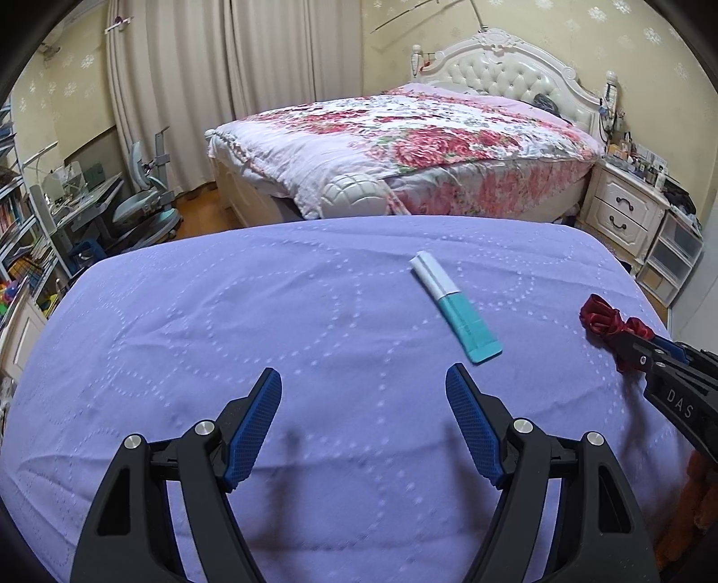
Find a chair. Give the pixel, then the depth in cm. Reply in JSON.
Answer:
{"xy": [144, 211], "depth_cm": 134.9}

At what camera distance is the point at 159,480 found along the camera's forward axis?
0.054 m

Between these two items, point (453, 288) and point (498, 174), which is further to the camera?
point (498, 174)

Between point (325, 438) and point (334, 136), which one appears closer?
point (325, 438)

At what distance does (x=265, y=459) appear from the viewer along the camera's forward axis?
0.115m

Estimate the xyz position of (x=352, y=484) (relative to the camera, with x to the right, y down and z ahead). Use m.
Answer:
(-0.005, 0.084, 0.107)

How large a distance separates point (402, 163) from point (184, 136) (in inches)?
93.49

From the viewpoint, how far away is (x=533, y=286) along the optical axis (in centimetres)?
18.8

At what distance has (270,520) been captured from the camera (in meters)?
0.092

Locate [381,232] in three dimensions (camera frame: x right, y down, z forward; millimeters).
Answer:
(17, -63, 246)

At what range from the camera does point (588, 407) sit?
11.6 cm

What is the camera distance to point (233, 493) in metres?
0.100

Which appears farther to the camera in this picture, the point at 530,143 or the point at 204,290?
the point at 530,143

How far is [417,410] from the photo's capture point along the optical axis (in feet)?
0.433

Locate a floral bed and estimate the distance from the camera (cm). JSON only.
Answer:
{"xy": [404, 144], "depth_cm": 45.1}

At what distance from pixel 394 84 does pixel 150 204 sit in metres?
2.607

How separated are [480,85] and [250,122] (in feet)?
6.062

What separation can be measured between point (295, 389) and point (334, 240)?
0.468 ft

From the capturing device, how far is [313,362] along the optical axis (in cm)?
15.6
